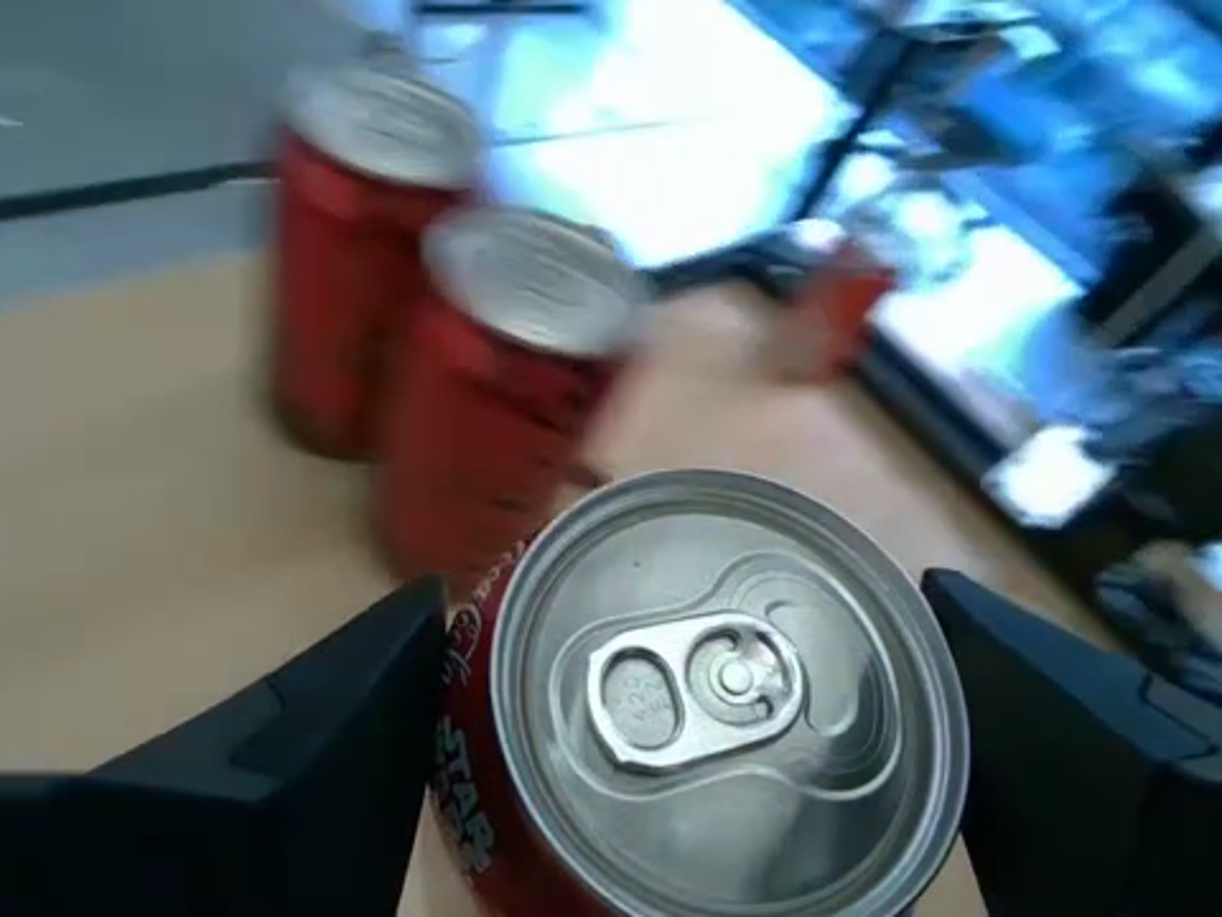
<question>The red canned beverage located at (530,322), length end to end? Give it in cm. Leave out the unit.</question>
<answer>11.6</answer>
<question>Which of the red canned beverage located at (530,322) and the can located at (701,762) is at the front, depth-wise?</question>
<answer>can</answer>
